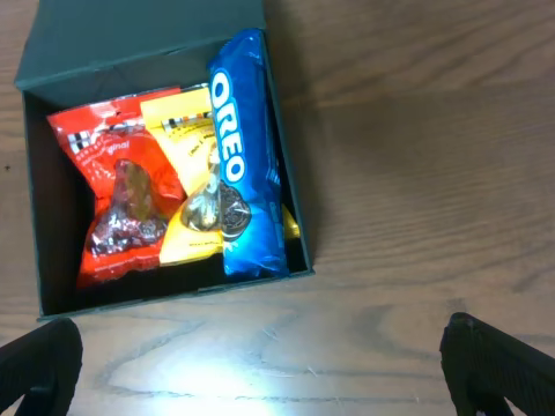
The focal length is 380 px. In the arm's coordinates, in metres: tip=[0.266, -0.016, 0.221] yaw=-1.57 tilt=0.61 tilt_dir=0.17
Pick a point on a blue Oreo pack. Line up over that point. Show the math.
Blue Oreo pack: at (254, 258)
Going straight down, the gripper lands at: (289, 293)
Offset right in the image ~ -0.019 m
Offset up in the image ~ 0.027 m
Image right, in the arm's axes = (cos(yaw), sin(yaw)) = (cos(-1.57), sin(-1.57)) = (0.001, -1.000)
Image up, in the arm's axes = (-sin(yaw), cos(yaw)) = (1.000, 0.001)
Move = offset right * image right + offset up * image up = -0.019 * (0.001, -1.000) + 0.027 * (1.000, 0.001) = (0.027, 0.019) m
New position = tip + move = (0.266, -0.016) + (0.027, 0.019) = (0.293, 0.003) m
Distance to move = sqrt(0.027**2 + 0.019**2) = 0.033 m
Lined up before moving (within 0.02 m)? 0.033 >= 0.02, so no
